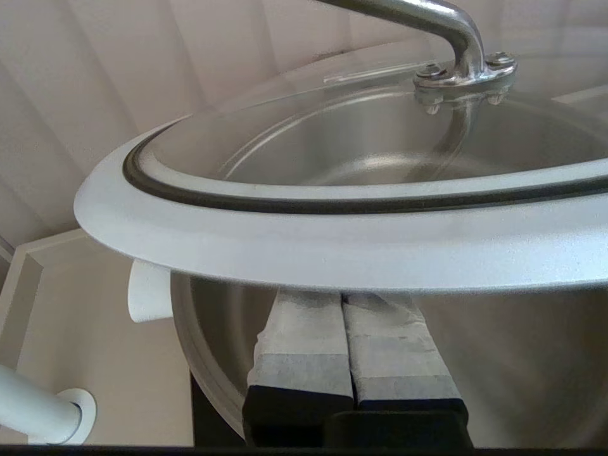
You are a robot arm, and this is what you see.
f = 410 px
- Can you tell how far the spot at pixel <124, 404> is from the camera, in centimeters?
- 32.3 centimetres
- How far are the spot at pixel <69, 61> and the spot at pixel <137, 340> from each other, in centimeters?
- 26.7 centimetres
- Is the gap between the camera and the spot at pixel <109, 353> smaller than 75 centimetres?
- Yes
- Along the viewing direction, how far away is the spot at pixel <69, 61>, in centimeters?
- 38.2 centimetres
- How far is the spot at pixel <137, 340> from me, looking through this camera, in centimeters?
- 36.0 centimetres
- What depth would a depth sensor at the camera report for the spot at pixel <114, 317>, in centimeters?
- 37.9 centimetres
